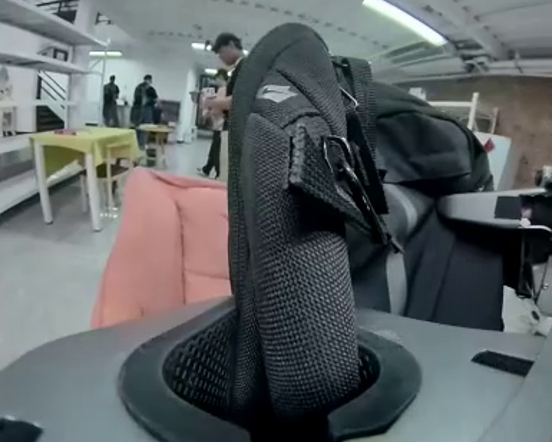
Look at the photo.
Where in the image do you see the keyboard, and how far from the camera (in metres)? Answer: Keyboard not visible
In this picture, how far from the camera is the pink seat seen at 162,248? Answer: 0.42 m
closest to cam between the spot at pixel 86,76 and the spot at pixel 185,22? Answer: The spot at pixel 86,76
